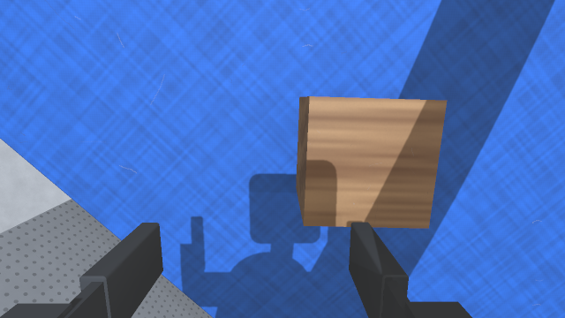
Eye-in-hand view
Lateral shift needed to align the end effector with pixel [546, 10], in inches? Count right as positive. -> 6.5
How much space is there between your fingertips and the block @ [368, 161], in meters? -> 0.061
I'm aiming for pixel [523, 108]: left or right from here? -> right
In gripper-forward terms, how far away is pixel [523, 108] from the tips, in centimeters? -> 6.6
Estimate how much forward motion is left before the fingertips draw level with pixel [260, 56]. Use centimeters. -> 6.5
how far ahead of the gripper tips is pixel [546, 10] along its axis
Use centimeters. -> 6.5
